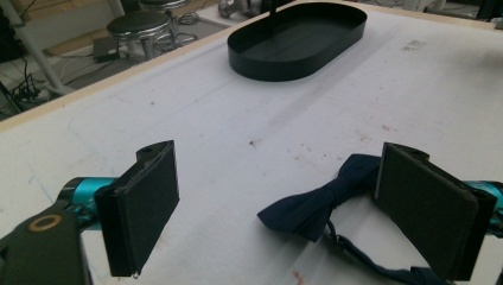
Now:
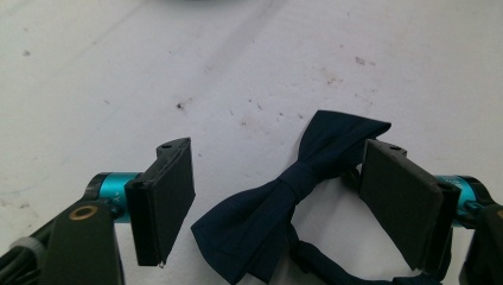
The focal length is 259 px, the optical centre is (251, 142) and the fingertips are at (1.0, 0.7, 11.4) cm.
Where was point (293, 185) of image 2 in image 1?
[334, 189]
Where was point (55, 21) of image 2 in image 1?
[172, 87]
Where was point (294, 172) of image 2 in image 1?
[335, 181]
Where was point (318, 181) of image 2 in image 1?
[351, 193]
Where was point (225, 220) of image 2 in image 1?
[284, 208]
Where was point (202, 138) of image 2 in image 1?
[266, 164]
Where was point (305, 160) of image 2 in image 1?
[342, 176]
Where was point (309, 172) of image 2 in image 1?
[344, 183]
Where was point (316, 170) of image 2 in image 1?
[349, 182]
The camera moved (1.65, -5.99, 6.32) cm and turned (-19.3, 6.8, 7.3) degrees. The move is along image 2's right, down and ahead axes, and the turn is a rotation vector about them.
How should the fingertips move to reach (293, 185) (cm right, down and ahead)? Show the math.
Match in image 1: (334, 189)
Lens distortion: small
With the camera's turn undone = (334, 189) rotated by (19.3, -6.8, -7.3) degrees = (301, 92)
Shift in y = 92 − 185 = -93 px
Pixels from centre = 92 − 142 = -50 px
Depth = (focal length × move down − pixels from centre × move ahead) ÷ shift = (259 × (-5.99) − (-50) × 6.32) ÷ (-93) = (-1551.41 − (-316)) ÷ (-93) = -1235.41 ÷ (-93) = 13.3 cm
Right of the camera = (x − centre x) × depth ÷ focal length = (293 − 251) × 13.3 ÷ 259 = 2.2 cm
Down from the camera = (y − centre y) × depth ÷ focal length = (185 − 142) × 13.3 ÷ 259 = 2.2 cm
From the fingertips = (right, down, depth) − fingertips = (2.2, 2.2, 13.3) − (1.0, 0.7, 11.4) = (1.2, 1.5, 1.9) cm
Is that point where the fingertips would close? no
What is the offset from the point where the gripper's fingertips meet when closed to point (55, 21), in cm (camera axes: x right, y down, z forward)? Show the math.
Match in image 1: (172, 87)
Lens distortion: small
With the camera's turn undone = (172, 87) rotated by (19.3, -6.8, -7.3) degrees = (109, -5)
Shift in x = 109 − 55 = 54 px
Pixels from centre = 109 − 251 = -142 px
Depth = (focal length × move right − pixels from centre × move ahead) ÷ shift = (259 × 1.65 − (-142) × 6.32) ÷ 54 = (427.35 − (-897.44)) ÷ 54 = 1324.79 ÷ 54 = 24.5 cm
Right of the camera ≈ -18.9 cm
Down from the camera ≈ -11.5 cm
From the fingertips = (right, down, depth) − fingertips = (-18.9, -11.5, 24.5) − (1.0, 0.7, 11.4) = (-19.9, -12.2, 13.1) cm
Is that point where the fingertips would close? no
